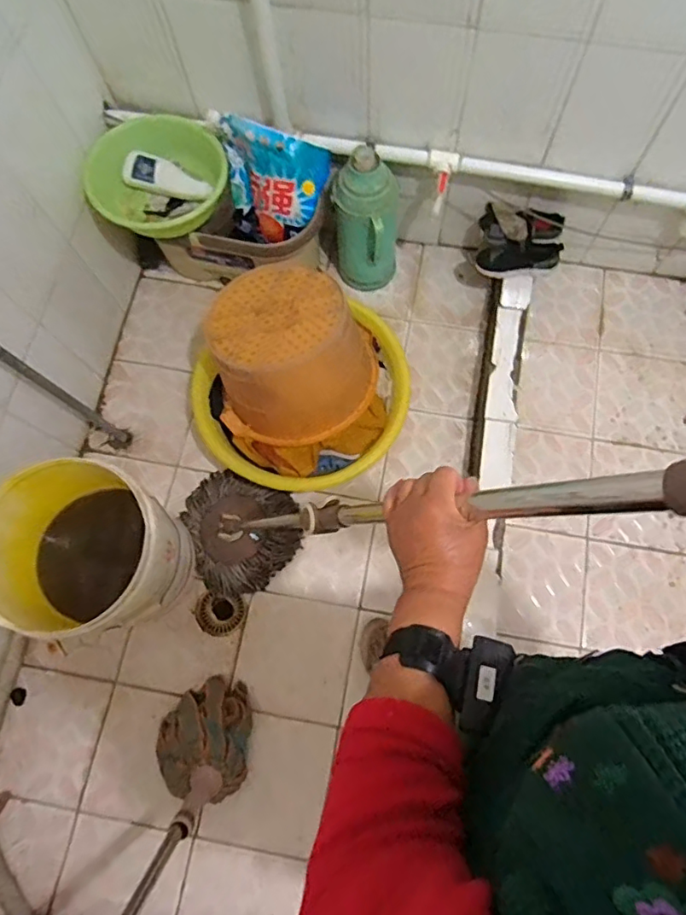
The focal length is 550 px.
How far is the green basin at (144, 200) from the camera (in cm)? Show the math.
Opposite edges: (81, 178), (228, 178)
Actual size ~ 32.9 cm
Apparent size = 228 - 81 = 147 px
Depth = focal length * actual size / apparent size = 550 * 32.9 / 147 = 123.1 cm
